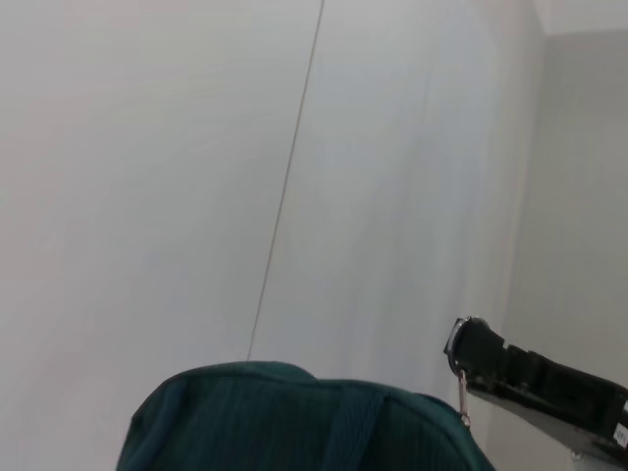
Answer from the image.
lens-to-spot at (512,37) distance = 4.7 ft
distance between the spot at (512,37) and the spot at (590,282) = 2.1 ft
farther item, the spot at (202,75) vs the spot at (543,287) = The spot at (543,287)
the spot at (554,267) distance from lens = 5.2 ft
depth reading for the spot at (590,282) = 5.0 ft
the spot at (433,382) z distance from camera = 3.9 ft
